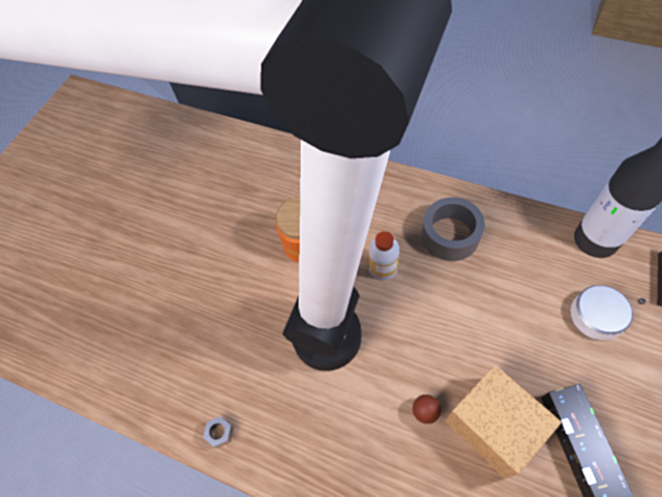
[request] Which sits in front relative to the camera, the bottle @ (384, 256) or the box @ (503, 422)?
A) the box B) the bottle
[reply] A
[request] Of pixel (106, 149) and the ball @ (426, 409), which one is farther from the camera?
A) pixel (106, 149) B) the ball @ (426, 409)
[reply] A
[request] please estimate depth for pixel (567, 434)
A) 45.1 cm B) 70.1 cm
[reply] B
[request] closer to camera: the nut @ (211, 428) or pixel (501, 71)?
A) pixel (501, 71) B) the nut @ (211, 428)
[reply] B
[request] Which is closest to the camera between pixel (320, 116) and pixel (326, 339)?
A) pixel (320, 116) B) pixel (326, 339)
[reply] A
